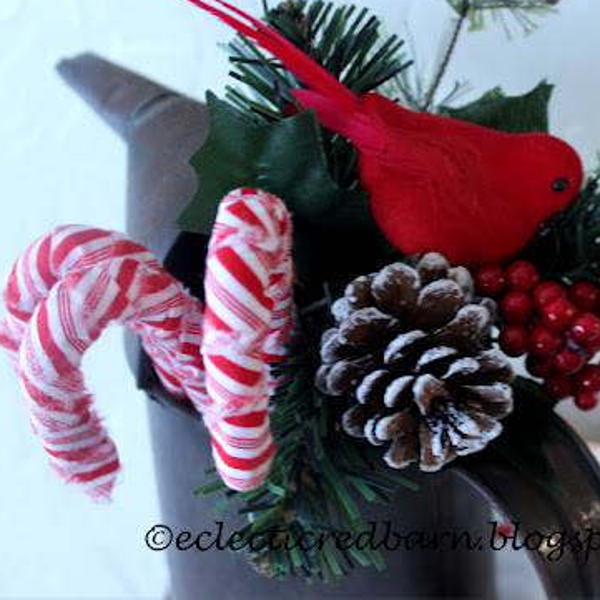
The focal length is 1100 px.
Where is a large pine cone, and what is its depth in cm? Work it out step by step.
Location: (418, 363)
Edge pixels: (383, 270), (454, 457)
Size in pixels = sqrt((454 - 383)^2 + (457 - 270)^2) = 200 px
Real size ≈ 6.0 cm
Distance from the camera = focal length * real size / size in pixels = 1100 * 6.0 / 200 = 33.0 cm
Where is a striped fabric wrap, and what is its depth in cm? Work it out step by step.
Location: (245, 329)
Edge pixels: (235, 489), (255, 190)
Size in pixels = sqrt((255 - 235)^2 + (489 - 190)^2) = 300 px
Real size ≈ 8.1 cm
Distance from the camera = focal length * real size / size in pixels = 1100 * 8.1 / 300 = 29.7 cm
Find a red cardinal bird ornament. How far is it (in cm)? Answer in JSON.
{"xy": [427, 160], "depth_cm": 34.1}
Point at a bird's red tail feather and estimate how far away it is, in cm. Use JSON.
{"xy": [268, 42], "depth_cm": 31.1}
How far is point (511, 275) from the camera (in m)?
0.358
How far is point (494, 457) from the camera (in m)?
0.338
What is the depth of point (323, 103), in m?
0.329
